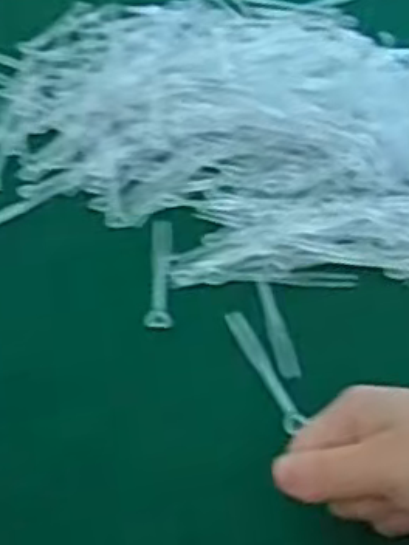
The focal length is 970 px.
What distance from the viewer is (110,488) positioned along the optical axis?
0.525 metres

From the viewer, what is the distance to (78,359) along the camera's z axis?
0.538 meters

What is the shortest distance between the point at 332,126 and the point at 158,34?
158 mm

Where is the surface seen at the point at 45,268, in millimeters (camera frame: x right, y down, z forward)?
(-92, -2, 561)

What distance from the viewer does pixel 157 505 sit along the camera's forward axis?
52.1cm

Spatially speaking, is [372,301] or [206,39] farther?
[206,39]

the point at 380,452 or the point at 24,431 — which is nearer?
the point at 380,452

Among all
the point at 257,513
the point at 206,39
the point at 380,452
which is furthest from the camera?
the point at 206,39

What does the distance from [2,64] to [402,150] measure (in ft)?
0.971

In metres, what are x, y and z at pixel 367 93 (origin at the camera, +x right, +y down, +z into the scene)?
(0.109, -0.120, 0.644)

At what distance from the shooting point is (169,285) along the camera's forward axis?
545mm

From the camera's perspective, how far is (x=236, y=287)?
0.546m

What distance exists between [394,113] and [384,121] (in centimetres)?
1.0

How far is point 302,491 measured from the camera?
1.334 ft

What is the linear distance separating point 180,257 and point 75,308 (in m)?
0.067

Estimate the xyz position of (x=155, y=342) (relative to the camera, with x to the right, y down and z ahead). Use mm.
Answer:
(-27, 39, 537)

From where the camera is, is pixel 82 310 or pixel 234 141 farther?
pixel 234 141

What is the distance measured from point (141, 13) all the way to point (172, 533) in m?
0.406

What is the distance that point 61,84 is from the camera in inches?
26.66

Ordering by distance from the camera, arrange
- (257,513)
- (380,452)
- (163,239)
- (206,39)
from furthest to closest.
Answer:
(206,39)
(163,239)
(257,513)
(380,452)

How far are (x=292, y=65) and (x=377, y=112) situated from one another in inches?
2.87

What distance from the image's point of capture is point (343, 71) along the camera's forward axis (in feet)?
2.168

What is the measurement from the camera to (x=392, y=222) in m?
0.574
